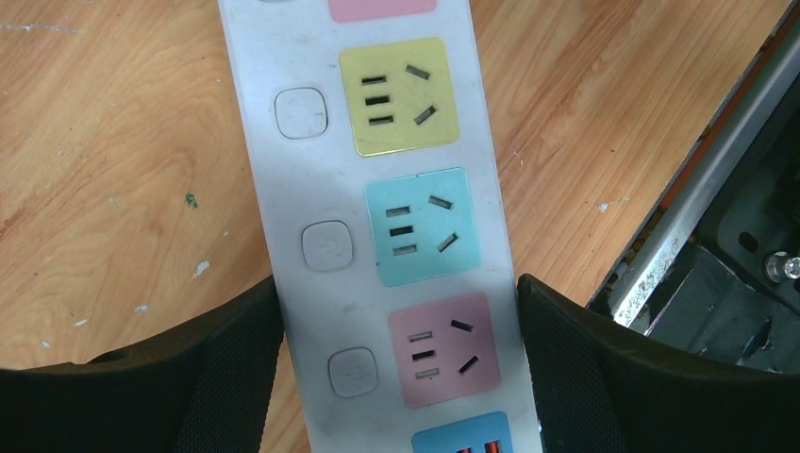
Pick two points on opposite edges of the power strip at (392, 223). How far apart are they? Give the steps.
Real size ≈ 7.6 cm
Endpoints: (267, 244), (502, 205)
Size in the image = √((502 - 267)² + (244 - 205)²) = 238 px
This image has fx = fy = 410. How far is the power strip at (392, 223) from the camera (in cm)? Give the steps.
Distance = focal length × real size / size in the image = 410 × 7.6 / 238 = 13.1 cm
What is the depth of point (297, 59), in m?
0.123
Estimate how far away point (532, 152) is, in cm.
16.7
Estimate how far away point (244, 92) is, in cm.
12.2
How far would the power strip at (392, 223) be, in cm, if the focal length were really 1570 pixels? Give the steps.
Distance = focal length × real size / size in the image = 1570 × 7.6 / 238 = 50.1 cm
